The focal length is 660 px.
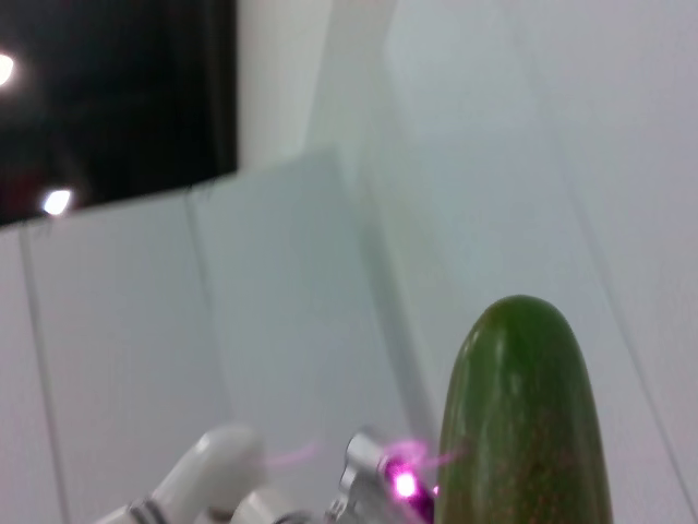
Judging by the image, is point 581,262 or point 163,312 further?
point 163,312

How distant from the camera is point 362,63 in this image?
1185mm

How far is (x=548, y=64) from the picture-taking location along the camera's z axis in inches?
24.63

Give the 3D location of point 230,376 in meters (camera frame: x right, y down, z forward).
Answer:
(-0.250, 0.223, 1.315)

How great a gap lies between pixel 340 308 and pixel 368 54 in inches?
19.86

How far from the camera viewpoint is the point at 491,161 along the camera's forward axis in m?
0.780

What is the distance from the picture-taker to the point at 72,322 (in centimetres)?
133.2

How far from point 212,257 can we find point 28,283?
0.368 m

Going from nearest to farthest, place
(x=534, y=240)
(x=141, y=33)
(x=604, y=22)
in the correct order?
(x=604, y=22) → (x=534, y=240) → (x=141, y=33)

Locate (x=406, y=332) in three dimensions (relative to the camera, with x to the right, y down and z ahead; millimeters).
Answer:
(96, 132, 1266)

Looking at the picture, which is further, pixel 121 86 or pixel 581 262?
pixel 121 86

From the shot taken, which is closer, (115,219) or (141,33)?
(115,219)

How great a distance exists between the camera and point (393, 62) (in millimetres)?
1027

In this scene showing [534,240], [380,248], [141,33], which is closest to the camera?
[534,240]

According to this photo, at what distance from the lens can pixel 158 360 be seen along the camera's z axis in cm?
131.8

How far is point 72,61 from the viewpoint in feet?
13.256

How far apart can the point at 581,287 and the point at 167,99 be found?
4364 mm

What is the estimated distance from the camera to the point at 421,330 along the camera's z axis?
118.4cm

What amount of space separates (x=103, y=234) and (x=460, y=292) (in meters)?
0.826

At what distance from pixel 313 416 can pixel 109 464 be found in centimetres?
38.4

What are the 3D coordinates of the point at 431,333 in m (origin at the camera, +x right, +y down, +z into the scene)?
(0.129, 0.120, 1.132)

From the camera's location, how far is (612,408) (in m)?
0.650

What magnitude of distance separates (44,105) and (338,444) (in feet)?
12.633
